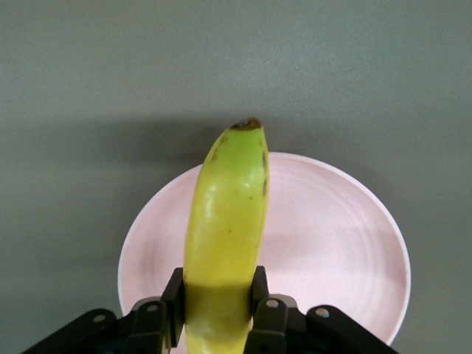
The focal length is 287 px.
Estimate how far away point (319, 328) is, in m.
0.101
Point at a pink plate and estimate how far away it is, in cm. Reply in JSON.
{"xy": [332, 235], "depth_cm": 20.0}
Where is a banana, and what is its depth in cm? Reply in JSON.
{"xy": [224, 206], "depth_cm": 12.0}
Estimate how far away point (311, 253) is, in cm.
20.5
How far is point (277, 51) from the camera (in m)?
0.178
